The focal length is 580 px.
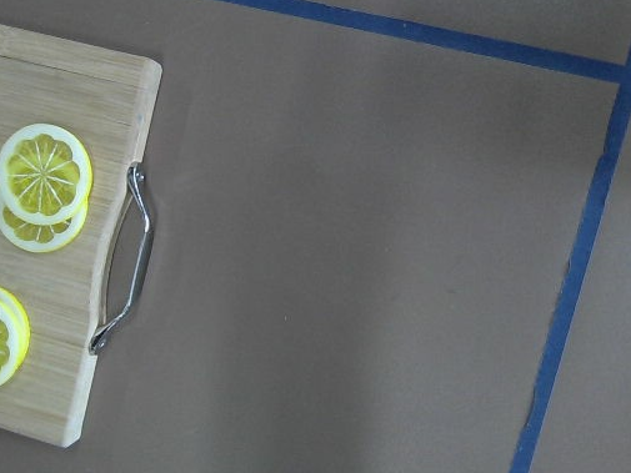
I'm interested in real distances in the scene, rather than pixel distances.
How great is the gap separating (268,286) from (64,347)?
12.9 centimetres

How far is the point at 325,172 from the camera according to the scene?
0.339m

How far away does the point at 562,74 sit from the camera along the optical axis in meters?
0.320

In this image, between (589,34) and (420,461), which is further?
(420,461)

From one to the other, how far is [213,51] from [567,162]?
215 millimetres

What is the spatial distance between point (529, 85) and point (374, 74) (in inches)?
3.41

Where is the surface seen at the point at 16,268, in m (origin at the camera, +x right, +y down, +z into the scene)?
(-0.181, 0.020, 0.351)

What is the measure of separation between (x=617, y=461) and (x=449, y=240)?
0.512 ft

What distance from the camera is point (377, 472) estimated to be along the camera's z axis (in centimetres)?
34.4

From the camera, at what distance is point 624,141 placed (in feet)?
1.042

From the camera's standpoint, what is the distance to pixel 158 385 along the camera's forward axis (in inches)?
14.10

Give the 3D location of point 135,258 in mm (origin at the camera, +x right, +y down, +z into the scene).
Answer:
(-111, 14, 356)

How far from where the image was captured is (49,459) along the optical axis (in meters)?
0.369

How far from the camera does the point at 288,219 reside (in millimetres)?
344

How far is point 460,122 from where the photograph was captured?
0.328 metres

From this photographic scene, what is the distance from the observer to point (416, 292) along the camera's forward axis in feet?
1.102

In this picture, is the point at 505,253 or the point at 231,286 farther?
the point at 231,286

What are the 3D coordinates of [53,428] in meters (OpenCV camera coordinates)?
(-0.161, 0.118, 0.355)

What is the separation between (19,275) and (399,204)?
23.3 centimetres

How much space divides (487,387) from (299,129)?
18.6 cm
